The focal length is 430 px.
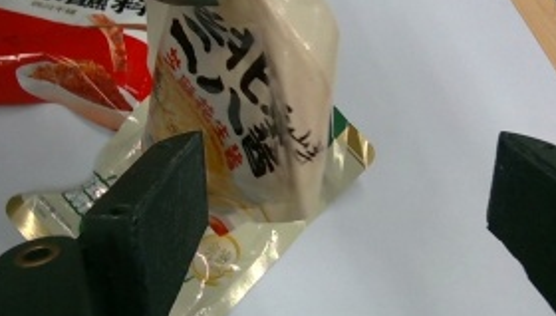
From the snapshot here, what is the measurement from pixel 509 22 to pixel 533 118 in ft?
0.33

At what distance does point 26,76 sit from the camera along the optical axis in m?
0.26

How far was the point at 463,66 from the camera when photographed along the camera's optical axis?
13.78 inches

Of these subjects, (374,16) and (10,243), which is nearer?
(10,243)

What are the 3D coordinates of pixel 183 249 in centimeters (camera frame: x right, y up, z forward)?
(-1.8, -1.8, 8.9)

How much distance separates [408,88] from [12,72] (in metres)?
0.27

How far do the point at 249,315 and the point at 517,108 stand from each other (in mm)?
269

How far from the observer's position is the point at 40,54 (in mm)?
261

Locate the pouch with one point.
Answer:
[251, 92]

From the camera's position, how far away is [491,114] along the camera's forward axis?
33.7cm

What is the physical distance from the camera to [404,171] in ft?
1.00

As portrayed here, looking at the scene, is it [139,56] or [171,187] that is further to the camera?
[139,56]

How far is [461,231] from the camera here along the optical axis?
0.30 metres

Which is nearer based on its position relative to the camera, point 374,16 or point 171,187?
point 171,187

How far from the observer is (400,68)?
0.34 m

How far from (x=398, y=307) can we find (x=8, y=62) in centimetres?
27.5

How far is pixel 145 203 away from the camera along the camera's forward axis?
0.07 meters

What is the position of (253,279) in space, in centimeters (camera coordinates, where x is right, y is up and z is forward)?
(-1.4, -7.1, 26.2)
